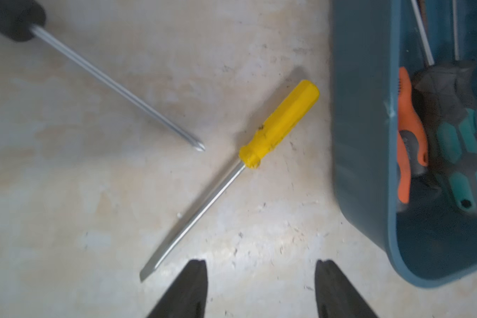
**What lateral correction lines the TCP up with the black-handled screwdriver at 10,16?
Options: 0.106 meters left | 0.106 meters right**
0.106 meters left

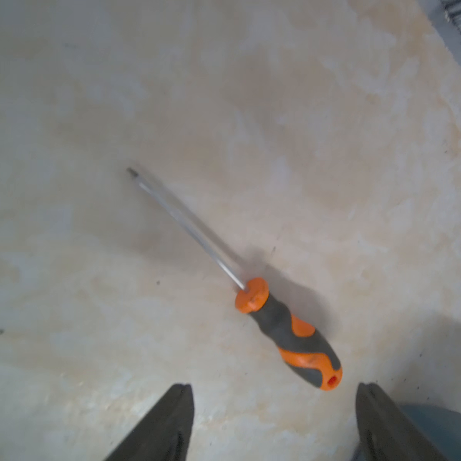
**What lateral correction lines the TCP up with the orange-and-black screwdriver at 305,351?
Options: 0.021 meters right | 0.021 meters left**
0.021 meters right

